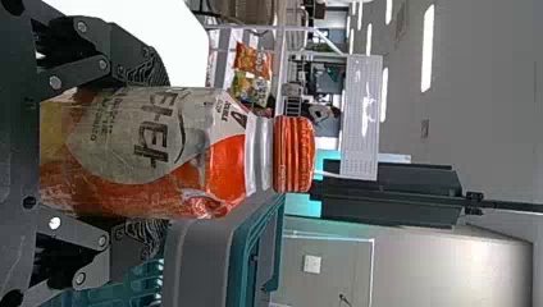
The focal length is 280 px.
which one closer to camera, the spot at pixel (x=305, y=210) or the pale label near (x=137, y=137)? The pale label near (x=137, y=137).
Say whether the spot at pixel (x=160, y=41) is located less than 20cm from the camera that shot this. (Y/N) N.
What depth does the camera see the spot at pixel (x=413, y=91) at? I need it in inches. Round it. 181in.
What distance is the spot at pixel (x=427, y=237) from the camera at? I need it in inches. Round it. 82in.
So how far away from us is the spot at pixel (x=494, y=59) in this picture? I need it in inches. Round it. 102in.
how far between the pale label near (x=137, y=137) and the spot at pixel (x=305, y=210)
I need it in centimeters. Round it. 220cm.
